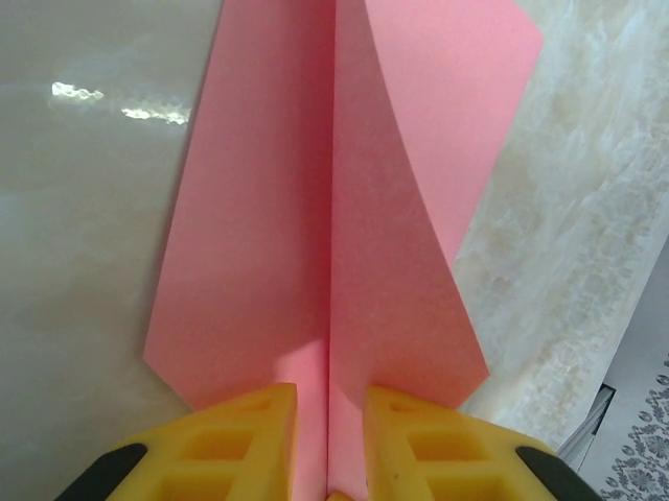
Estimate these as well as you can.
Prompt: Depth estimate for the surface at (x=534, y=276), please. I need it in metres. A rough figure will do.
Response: 0.20

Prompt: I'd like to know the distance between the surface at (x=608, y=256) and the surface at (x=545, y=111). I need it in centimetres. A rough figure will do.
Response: 19

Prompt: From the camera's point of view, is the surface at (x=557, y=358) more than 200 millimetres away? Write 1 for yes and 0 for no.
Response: 1

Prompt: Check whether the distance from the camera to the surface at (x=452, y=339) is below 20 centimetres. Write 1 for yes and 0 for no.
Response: 1

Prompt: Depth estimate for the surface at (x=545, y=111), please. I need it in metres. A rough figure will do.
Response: 0.15

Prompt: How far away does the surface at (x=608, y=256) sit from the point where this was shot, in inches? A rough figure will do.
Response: 11

